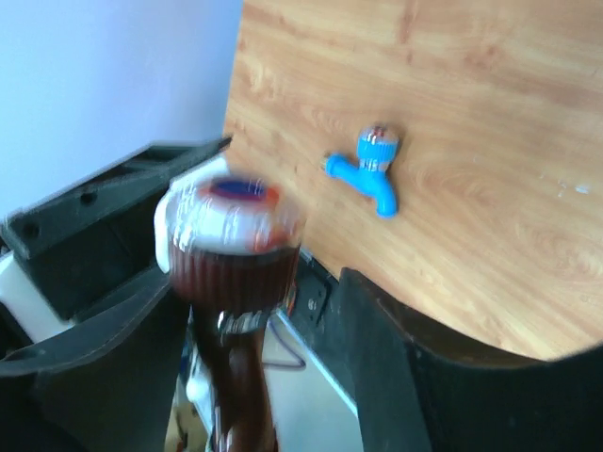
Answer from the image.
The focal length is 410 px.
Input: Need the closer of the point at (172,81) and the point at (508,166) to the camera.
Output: The point at (508,166) is closer to the camera.
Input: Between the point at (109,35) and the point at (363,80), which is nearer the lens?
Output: the point at (363,80)
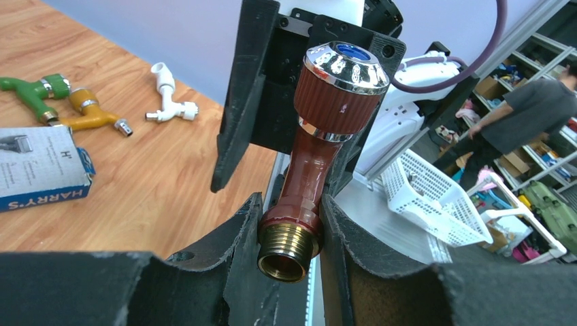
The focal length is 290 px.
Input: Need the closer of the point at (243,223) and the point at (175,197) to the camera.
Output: The point at (243,223) is closer to the camera.
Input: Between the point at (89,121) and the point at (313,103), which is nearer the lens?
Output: the point at (313,103)
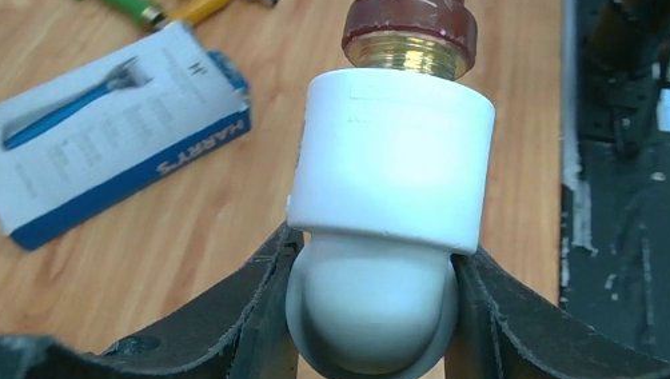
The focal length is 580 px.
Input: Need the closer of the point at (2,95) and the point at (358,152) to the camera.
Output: The point at (358,152) is closer to the camera.
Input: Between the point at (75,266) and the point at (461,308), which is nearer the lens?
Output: the point at (461,308)
